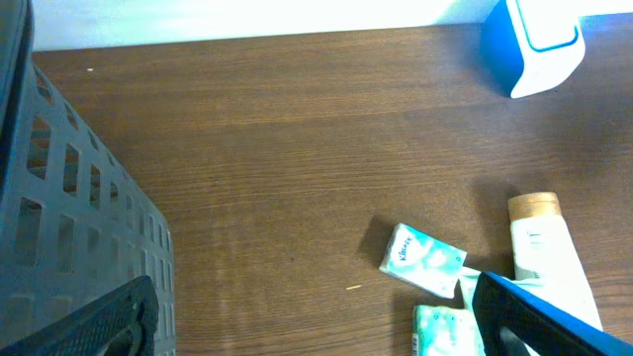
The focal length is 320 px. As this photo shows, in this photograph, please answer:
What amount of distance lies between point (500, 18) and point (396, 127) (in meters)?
0.20

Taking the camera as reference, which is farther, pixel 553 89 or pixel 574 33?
pixel 553 89

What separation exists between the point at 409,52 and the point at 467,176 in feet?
0.66

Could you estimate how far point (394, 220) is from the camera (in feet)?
1.23

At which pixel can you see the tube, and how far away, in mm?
(544, 248), 331 mm

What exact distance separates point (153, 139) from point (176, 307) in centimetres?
20.6

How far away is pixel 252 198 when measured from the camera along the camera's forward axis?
380 millimetres

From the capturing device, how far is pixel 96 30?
0.44 meters

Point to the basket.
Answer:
[69,227]

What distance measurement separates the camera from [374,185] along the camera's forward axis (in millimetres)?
391

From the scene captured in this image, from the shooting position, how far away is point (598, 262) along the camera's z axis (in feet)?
1.20

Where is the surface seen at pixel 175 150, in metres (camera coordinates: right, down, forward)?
(-0.178, -0.035, 0.399)

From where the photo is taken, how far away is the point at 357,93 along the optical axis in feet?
1.45

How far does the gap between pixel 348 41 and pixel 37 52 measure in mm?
445

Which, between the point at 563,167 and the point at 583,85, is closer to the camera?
the point at 563,167

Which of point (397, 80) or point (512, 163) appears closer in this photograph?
point (512, 163)

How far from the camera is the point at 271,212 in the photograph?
0.37m

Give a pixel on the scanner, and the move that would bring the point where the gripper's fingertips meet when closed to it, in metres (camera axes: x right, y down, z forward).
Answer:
(534, 44), offset (0.271, -0.201, 0.302)

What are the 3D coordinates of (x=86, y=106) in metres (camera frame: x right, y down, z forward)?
(-0.306, -0.096, 0.419)

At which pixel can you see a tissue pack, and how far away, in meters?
[424,259], 0.329 meters

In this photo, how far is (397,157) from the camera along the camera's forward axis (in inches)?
15.99
